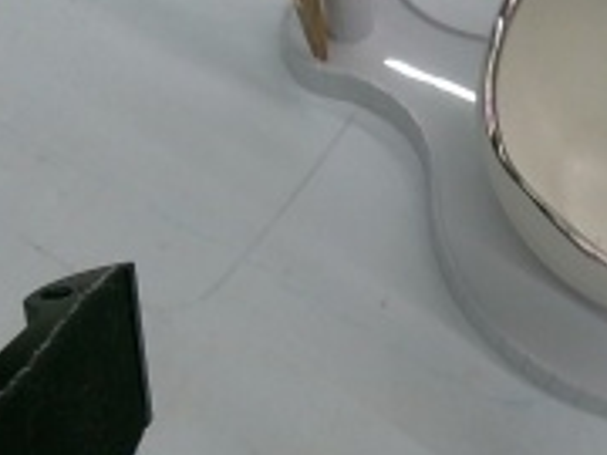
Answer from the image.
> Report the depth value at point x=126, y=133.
31 centimetres from the camera.
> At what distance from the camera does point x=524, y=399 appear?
Point x=524, y=399 sits about 24 centimetres away.
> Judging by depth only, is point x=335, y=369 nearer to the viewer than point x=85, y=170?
Yep
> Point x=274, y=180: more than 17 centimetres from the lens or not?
Yep
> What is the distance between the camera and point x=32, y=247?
The depth is 29 centimetres.
